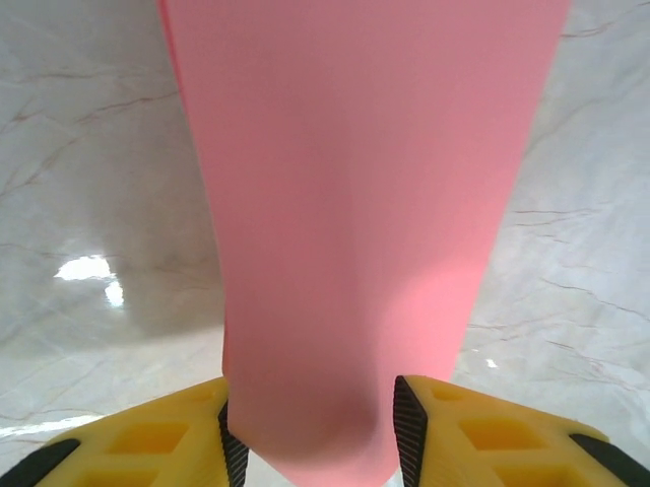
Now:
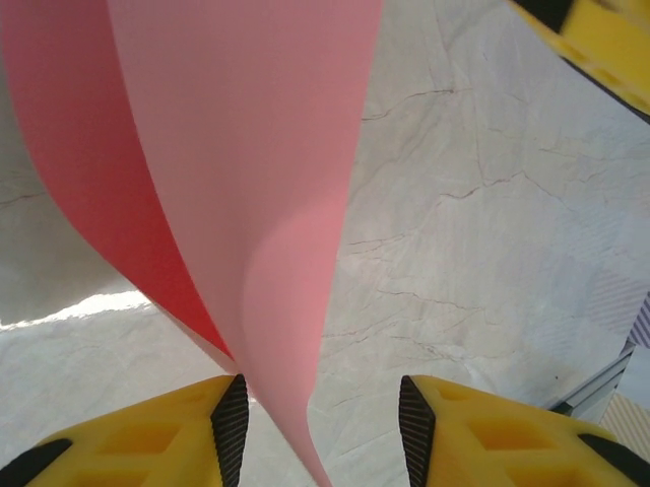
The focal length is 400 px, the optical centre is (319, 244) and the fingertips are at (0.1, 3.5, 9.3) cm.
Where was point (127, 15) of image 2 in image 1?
out of view
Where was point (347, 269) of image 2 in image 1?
[507, 245]
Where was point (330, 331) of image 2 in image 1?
[472, 320]
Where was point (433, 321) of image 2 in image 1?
[608, 332]
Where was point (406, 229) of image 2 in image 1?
[596, 203]
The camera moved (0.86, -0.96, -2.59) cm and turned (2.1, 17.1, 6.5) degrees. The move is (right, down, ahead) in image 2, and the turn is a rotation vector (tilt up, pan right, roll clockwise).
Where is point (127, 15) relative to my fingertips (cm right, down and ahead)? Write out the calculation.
Match in image 1: out of view, so can't triangulate
Depth by eye: about 9.0 cm
Right of the camera = (x - centre x) * depth / focal length = (127 - 319) * 9.0 / 400 = -4.3 cm
Down from the camera = (y - centre y) * depth / focal length = (15 - 244) * 9.0 / 400 = -5.2 cm
From the fingertips = (right, down, depth) - fingertips = (-4.3, -5.2, 9.0) - (0.1, 3.5, 9.3) = (-4.4, -8.7, -0.3) cm
Between the fingers? no
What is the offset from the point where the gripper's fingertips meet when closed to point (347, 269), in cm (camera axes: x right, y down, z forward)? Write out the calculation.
Match in image 1: (507, 245)
Lens distortion: small
With the camera's turn undone = (507, 245) rotated by (-2.1, -17.1, -6.5) degrees = (376, 246)
Shift in x = 376 - 347 = 29 px
Pixels from centre = 376 - 319 = 57 px
Depth = (focal length * move right - pixels from centre * move ahead) / shift = (400 * 0.86 - 57 * (-2.59)) / 29 = (344 - (-147.63)) / 29 = 491.63 / 29 = 17.0 cm
Right of the camera = (x - centre x) * depth / focal length = (347 - 319) * 17.0 / 400 = 1.2 cm
Down from the camera = (y - centre y) * depth / focal length = (269 - 244) * 17.0 / 400 = 1.1 cm
From the fingertips = (right, down, depth) - fingertips = (1.2, 1.1, 17.0) - (0.1, 3.5, 9.3) = (1.1, -2.4, 7.7) cm
Between the fingers? no
